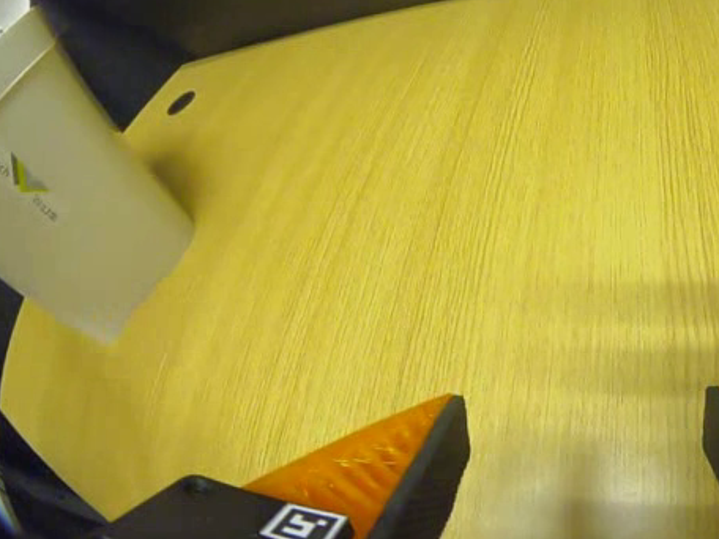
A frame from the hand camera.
Q1. How far does point (278, 213) lie from the point of view of this shot? I need it in mm.
A1. 447 millimetres

Q2. How much distance separates the camera from point (242, 449)? I need it in mm.
A2. 338 millimetres

Q3. Depth of point (506, 152) from the viewer? I need it in mm.
A3. 359 millimetres

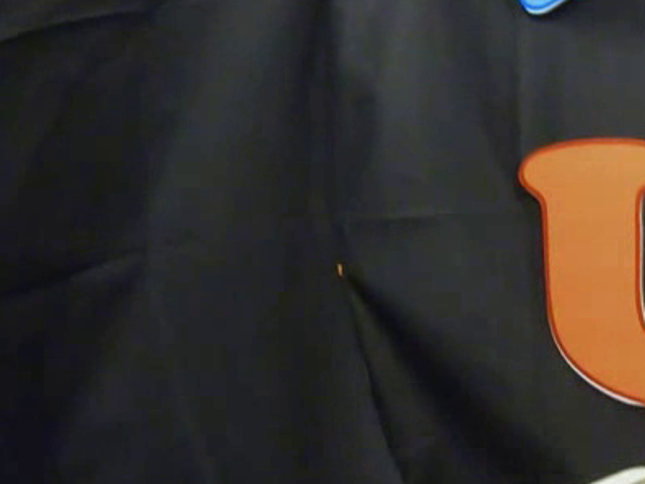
Q4. How far does point (512, 396) lie from the point of view of this shot? I need it in mm.
A4. 532 millimetres

Q5. How much distance separates the camera from point (393, 215)? I need it in mm.
A5. 654 millimetres

Q6. Depth of point (236, 336) from the viewer? I need it in mm.
A6. 708 millimetres

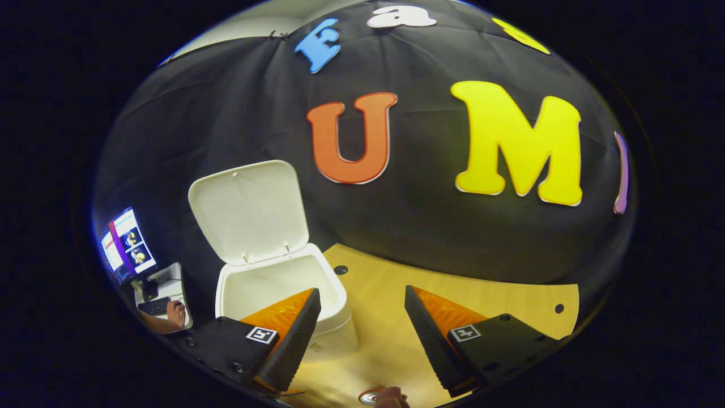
Q7. How far does point (488, 321) lie from the point of view of this shot? I need it in mm.
A7. 64 millimetres

Q8. How much distance separates the camera from point (422, 114)? I need it in mm.
A8. 354 millimetres

Q9. Depth of point (385, 227) from the viewer? I need it in mm.
A9. 549 millimetres

